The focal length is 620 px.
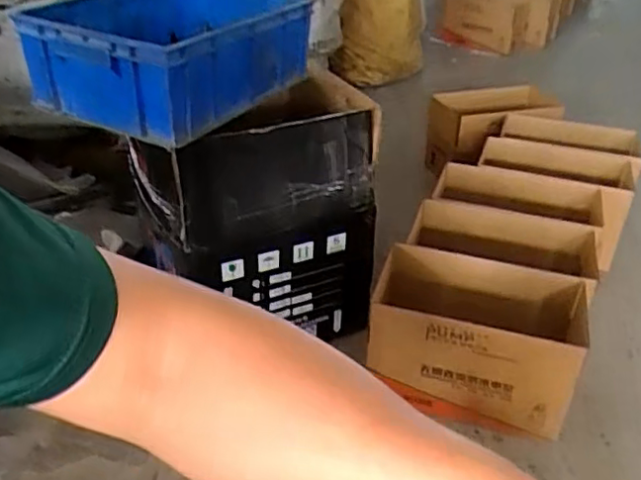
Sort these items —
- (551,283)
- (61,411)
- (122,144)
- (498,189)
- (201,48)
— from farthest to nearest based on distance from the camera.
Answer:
1. (122,144)
2. (498,189)
3. (551,283)
4. (201,48)
5. (61,411)

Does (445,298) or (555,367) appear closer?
(555,367)

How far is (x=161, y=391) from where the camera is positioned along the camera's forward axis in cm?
31.9

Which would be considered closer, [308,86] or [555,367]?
[555,367]

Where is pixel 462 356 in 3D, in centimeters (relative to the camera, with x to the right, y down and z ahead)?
(22.5, 18.5, 98.1)

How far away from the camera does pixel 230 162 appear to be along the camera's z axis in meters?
0.91

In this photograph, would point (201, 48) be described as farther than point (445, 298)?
No

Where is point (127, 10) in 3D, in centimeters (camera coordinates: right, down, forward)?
(-32.4, -38.5, 103.8)

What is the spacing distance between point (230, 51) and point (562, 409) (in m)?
0.74

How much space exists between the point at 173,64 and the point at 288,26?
0.24 metres

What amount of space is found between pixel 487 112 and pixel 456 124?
3.72 inches

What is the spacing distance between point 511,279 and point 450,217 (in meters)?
0.20

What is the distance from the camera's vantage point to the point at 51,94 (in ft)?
2.97

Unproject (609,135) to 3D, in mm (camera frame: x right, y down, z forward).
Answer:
(732, -265, 1540)

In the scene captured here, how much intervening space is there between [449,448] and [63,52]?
760 millimetres

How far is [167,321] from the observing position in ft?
1.07

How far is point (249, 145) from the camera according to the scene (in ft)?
2.96

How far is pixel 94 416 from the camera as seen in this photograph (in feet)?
1.08

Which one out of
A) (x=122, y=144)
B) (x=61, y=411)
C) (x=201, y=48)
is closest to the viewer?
(x=61, y=411)

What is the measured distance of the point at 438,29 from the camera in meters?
2.59

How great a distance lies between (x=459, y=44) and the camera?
263.3 centimetres

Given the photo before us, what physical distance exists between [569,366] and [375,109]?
49.4 cm

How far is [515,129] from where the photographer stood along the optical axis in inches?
63.64
